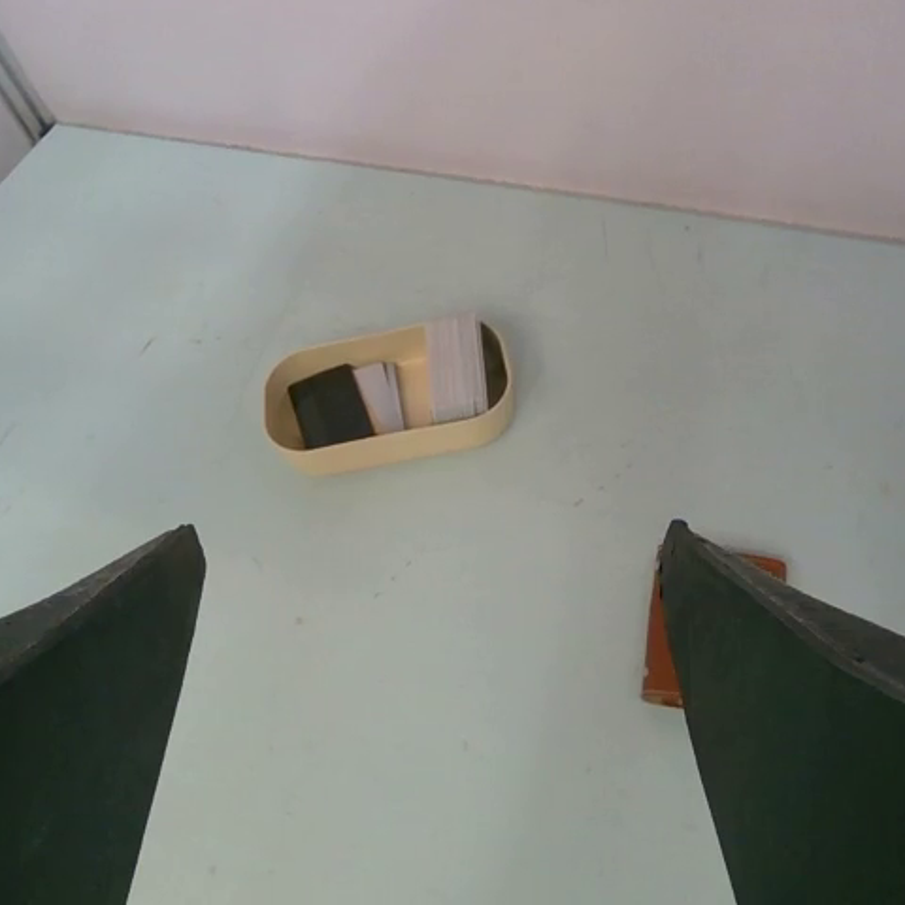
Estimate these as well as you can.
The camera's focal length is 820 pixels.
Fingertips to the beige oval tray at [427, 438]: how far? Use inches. Around 17.2 inches.
